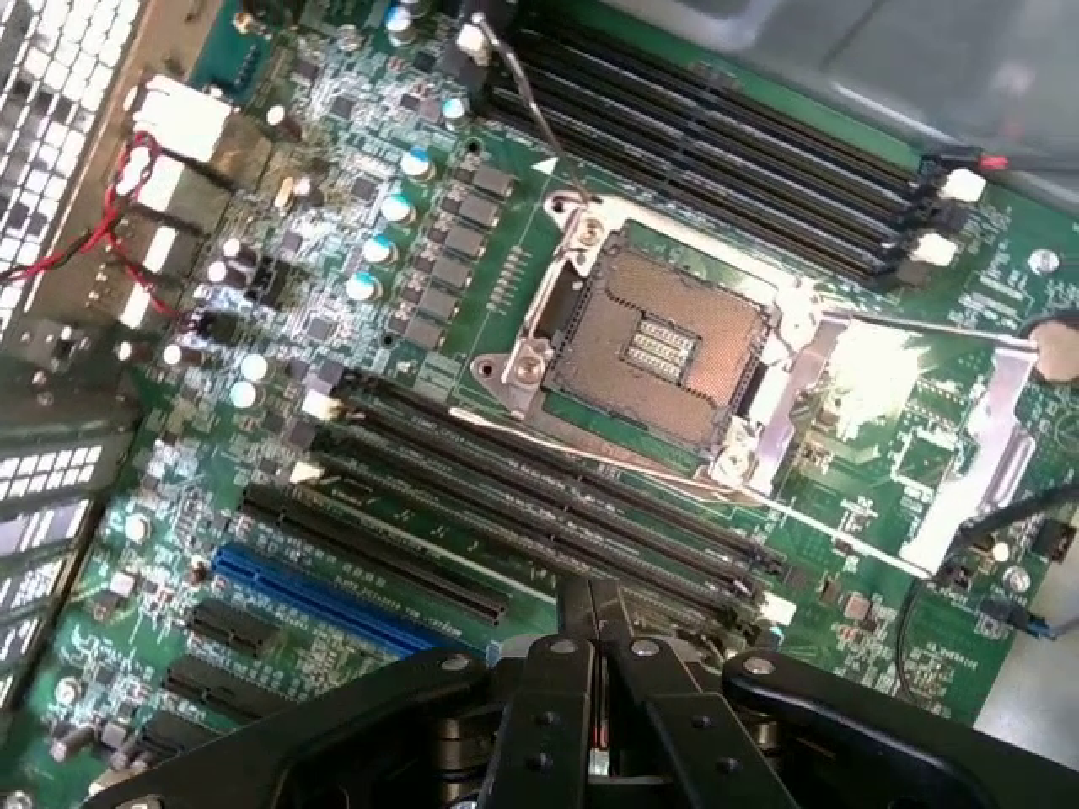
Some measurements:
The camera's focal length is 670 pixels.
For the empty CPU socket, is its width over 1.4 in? yes
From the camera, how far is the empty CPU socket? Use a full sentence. The camera depth at the empty CPU socket is 8.2 in.
